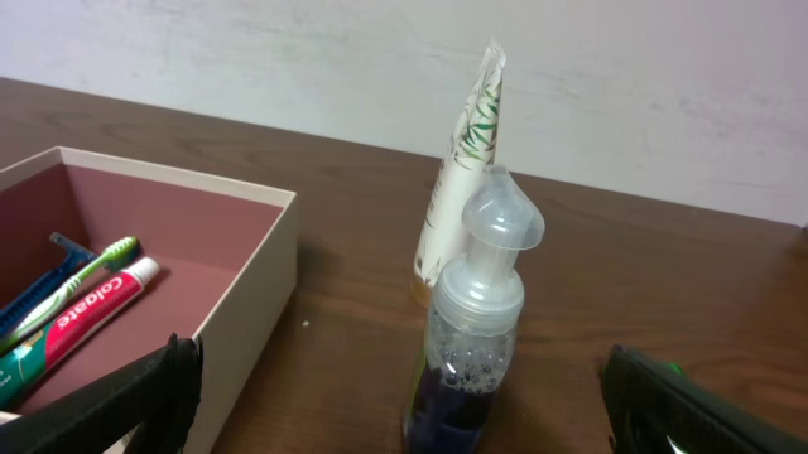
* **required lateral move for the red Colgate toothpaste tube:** Left.
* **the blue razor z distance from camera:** 12.7in.
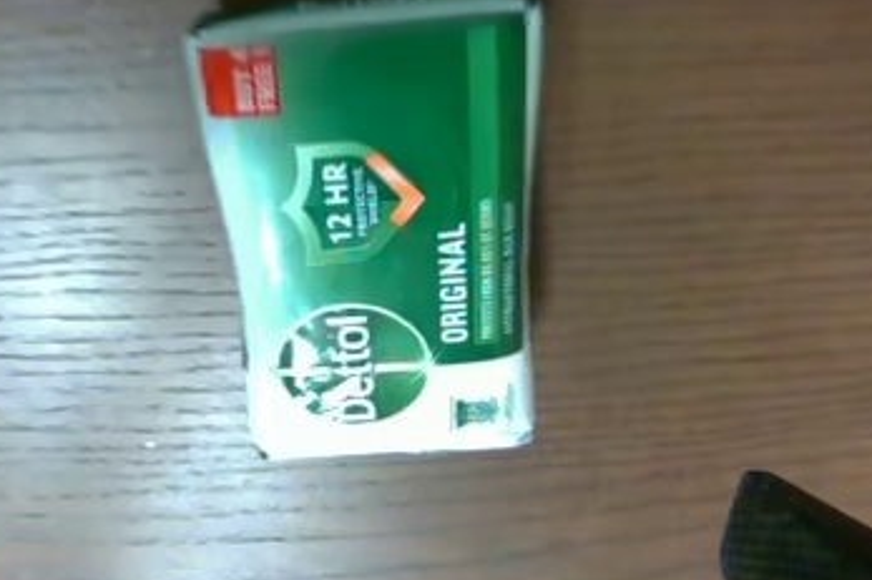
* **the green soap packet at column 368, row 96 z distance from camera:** 5.0in.
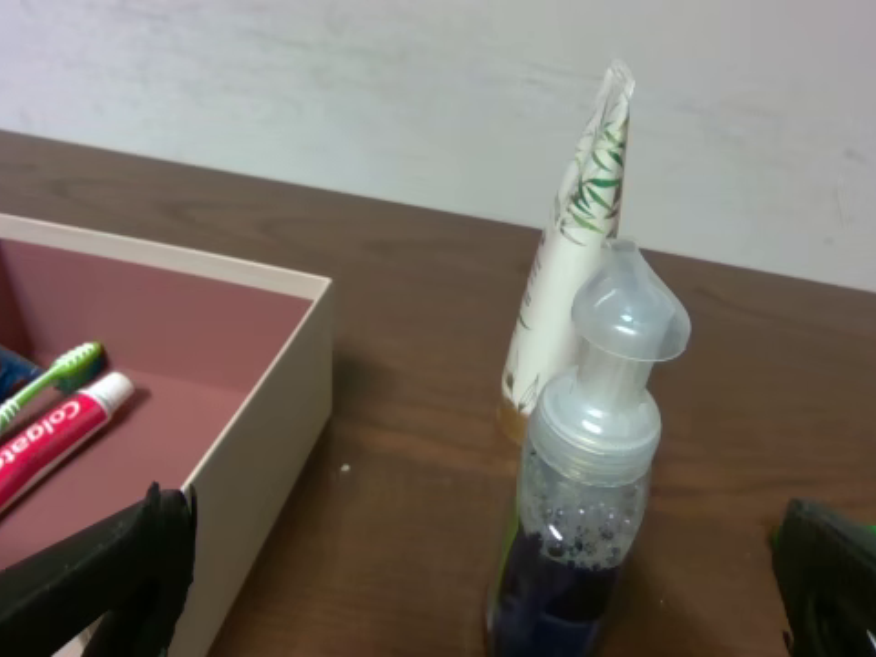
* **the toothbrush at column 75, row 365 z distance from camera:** 12.8in.
